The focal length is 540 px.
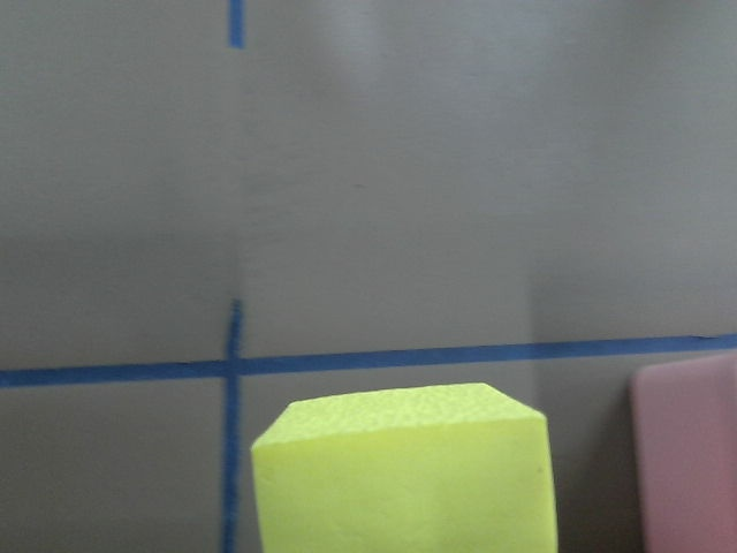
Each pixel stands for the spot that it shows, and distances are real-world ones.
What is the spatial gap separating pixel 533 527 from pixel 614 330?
240 mm

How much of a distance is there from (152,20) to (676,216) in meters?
0.343

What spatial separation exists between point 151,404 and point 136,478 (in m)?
0.038

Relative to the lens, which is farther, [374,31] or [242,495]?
[374,31]

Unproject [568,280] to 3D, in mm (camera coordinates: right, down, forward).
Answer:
(119, 1, 320)

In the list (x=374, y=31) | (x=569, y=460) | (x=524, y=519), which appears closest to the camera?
(x=524, y=519)

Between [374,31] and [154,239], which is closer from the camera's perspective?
[154,239]

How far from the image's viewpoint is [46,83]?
30.8 centimetres

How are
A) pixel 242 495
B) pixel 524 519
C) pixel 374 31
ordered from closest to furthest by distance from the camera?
pixel 524 519 < pixel 242 495 < pixel 374 31

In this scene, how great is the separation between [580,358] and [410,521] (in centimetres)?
23.7

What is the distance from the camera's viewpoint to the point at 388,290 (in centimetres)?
30.9

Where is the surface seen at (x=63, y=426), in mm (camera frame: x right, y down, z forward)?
(-160, 77, 280)

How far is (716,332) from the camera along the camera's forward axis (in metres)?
0.325

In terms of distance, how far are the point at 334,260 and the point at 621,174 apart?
188 mm

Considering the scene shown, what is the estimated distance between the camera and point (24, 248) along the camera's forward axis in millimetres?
292

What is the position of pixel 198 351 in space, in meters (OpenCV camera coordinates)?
(-0.093, 0.039, 0.293)

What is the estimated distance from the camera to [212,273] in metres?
0.300

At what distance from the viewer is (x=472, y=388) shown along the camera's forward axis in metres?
0.141

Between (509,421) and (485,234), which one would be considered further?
(485,234)

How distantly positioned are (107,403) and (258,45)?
0.735ft

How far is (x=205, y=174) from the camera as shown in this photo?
1.014 ft

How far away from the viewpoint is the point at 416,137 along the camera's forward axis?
1.070 feet

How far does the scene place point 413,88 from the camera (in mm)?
332
